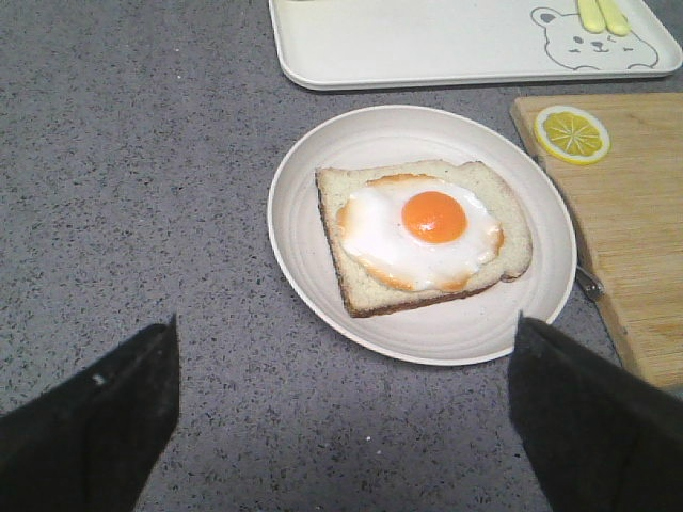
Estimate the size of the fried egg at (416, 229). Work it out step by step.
Actual size ≈ 8.9 cm
Edges: (369, 181), (467, 280)
Apparent size = √((467 − 369)² + (280 − 181)²) = 139 px
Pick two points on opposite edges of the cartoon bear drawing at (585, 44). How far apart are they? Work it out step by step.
Actual size ≈ 10.1 cm
Edges: (545, 31), (652, 67)
Apparent size = √((652 − 545)² + (67 − 31)²) = 113 px
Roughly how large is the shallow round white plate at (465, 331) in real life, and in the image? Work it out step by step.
Actual size ≈ 19.4 cm
Edges: (281, 164), (562, 305)
Apparent size = √((562 − 281)² + (305 − 164)²) = 314 px
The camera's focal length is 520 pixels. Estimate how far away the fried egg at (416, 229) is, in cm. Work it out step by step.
Distance from the camera = focal length × actual size / apparent size = 520 × 8.9 / 139 = 33.3 cm
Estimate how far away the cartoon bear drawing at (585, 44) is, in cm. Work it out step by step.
Distance from the camera = focal length × actual size / apparent size = 520 × 10.1 / 113 = 46.5 cm
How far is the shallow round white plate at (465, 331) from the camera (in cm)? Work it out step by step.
Distance from the camera = focal length × actual size / apparent size = 520 × 19.4 / 314 = 32.1 cm
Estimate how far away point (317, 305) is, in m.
0.295
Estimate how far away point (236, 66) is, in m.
0.427
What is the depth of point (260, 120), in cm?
39.8
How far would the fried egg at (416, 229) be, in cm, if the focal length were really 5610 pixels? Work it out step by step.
Distance from the camera = focal length × actual size / apparent size = 5610 × 8.9 / 139 = 359.2 cm
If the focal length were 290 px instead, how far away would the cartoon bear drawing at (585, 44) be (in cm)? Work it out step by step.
Distance from the camera = focal length × actual size / apparent size = 290 × 10.1 / 113 = 25.9 cm
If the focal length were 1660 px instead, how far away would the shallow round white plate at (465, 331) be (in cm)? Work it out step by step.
Distance from the camera = focal length × actual size / apparent size = 1660 × 19.4 / 314 = 102.6 cm
